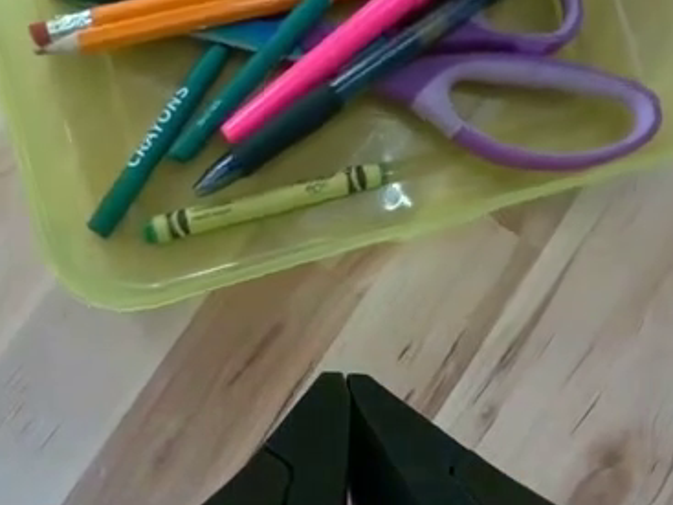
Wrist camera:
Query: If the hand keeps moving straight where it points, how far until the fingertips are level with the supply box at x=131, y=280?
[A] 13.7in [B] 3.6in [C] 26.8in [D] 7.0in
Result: [B] 3.6in
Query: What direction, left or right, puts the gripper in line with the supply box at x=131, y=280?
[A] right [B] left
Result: [B] left
